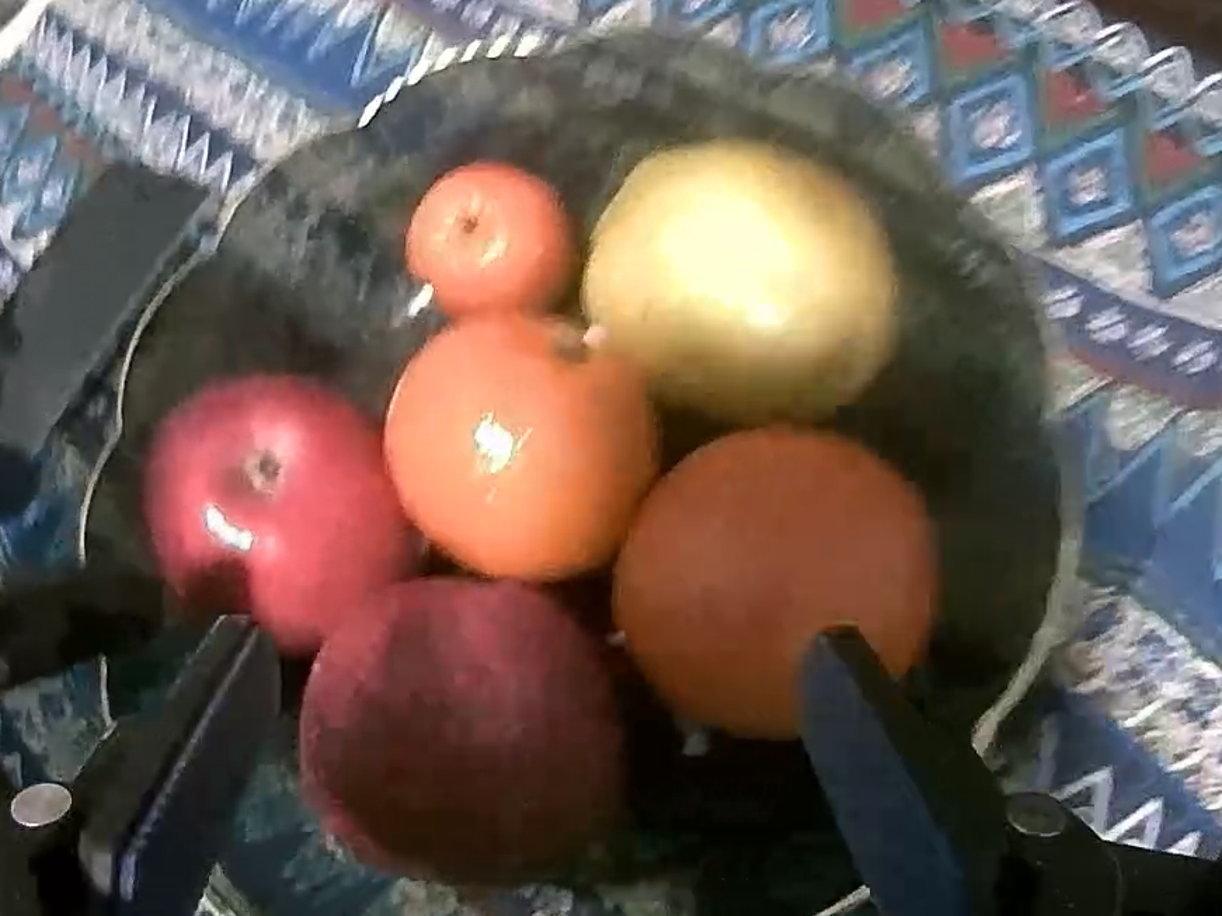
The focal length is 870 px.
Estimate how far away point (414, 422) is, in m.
0.192
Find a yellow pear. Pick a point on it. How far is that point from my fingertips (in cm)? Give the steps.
Where the fingertips would meet: at (537, 654), depth ≈ 12.9 cm
Yellow pear: at (744, 281), depth ≈ 17.4 cm
Forward = object depth − fingertip depth = 17.4 − 12.9 = 4.5 cm
Right of the fingertips ≈ 4.3 cm
Down from the fingertips ≈ -6.4 cm
Straight-line distance = √(forward² + right² + down²) = √(4.5² + 4.3² + (-6.4)²) = 8.9 cm
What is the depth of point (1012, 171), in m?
0.219
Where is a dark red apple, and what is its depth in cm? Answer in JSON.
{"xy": [463, 730], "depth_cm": 14.8}
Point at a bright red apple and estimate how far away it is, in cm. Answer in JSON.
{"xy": [267, 505], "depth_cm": 18.8}
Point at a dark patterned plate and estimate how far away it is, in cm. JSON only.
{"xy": [989, 351], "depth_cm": 16.6}
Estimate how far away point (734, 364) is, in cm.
17.6
